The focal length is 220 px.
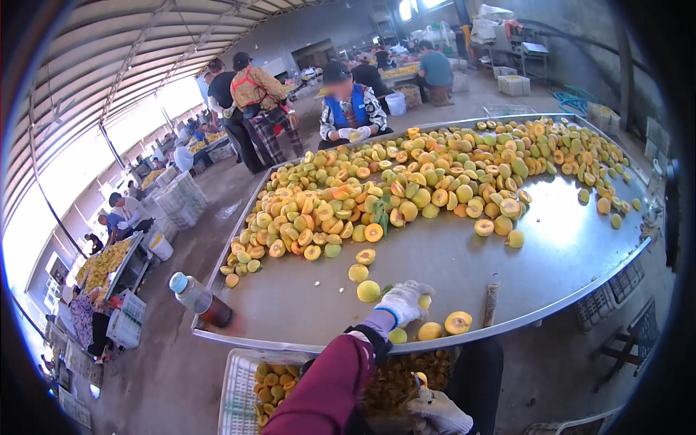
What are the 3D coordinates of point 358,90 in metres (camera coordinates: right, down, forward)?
(0.109, -0.811, 1.283)

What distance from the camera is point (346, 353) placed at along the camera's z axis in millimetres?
310

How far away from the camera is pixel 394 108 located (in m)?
2.659

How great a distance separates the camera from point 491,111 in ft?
4.884

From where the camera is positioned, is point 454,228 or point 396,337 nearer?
point 396,337

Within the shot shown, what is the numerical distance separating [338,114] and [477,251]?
3.925ft

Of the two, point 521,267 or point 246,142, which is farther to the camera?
point 246,142

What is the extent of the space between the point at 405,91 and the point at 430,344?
304.5 cm

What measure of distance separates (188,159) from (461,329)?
4.998 m

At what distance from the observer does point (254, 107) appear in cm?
178.1

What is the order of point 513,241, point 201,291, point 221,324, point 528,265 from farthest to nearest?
point 221,324 > point 201,291 > point 513,241 > point 528,265

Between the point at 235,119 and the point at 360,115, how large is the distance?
5.612 feet

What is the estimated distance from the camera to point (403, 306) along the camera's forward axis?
1.361 feet

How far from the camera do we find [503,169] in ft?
2.173

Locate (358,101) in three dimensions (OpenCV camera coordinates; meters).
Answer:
(0.112, -0.732, 1.299)

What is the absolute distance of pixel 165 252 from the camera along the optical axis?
1.849 meters

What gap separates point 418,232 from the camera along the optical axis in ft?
2.269

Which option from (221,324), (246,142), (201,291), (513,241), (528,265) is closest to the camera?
(528,265)

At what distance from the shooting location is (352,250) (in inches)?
28.66

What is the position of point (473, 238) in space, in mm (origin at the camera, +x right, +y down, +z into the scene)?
(402, 70, 589)

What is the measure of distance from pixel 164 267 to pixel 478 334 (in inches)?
115.23

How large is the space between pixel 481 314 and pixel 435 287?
0.146m
